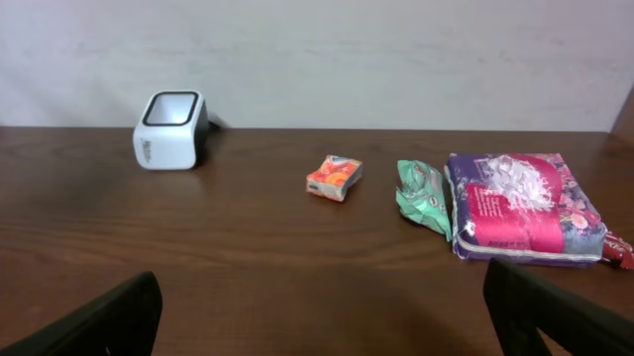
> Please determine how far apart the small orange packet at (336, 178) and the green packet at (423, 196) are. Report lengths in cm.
Around 10.7 cm
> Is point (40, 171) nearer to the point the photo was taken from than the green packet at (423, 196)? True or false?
False
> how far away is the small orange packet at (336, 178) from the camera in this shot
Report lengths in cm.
Around 40.5 cm
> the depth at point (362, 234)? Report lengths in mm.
Around 365 mm
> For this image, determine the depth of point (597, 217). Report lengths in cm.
Around 29.3 cm
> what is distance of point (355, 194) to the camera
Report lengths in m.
Around 0.434 m
